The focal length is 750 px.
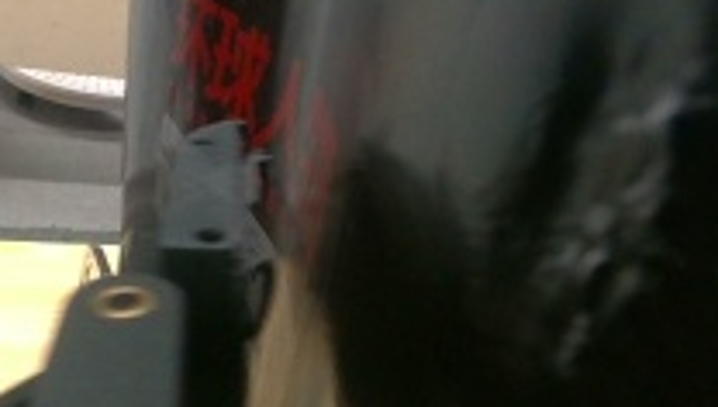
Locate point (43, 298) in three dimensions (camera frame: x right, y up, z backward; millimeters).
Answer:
(-180, -55, -410)

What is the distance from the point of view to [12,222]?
149.5 cm

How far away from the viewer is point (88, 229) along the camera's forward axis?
5.097 feet

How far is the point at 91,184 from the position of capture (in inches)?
67.29

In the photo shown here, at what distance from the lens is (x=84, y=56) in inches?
57.43

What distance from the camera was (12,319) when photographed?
15.26 inches

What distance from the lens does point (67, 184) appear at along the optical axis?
1679 mm

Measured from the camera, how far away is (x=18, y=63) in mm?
1414

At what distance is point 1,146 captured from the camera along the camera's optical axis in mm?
1741

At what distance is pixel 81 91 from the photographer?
1.899 metres
